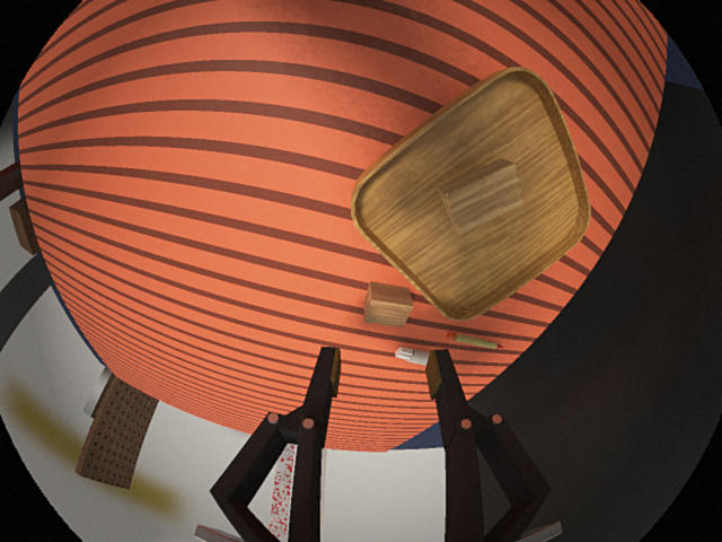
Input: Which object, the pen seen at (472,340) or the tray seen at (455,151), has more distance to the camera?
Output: The pen
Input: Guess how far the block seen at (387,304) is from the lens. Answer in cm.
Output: About 18.5 cm
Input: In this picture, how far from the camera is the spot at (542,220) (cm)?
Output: About 16.2 cm
